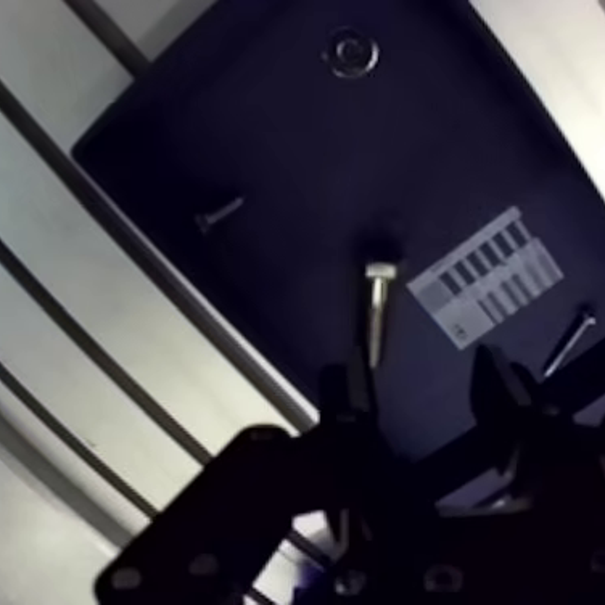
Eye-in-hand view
How long do you think the white printed label is?
[a] 0.9 inches
[b] 1.9 inches
Answer: [b] 1.9 inches
How far away does the white printed label sit from the point where this was shot?
[a] 18.9 inches
[b] 8.8 inches
Answer: [b] 8.8 inches
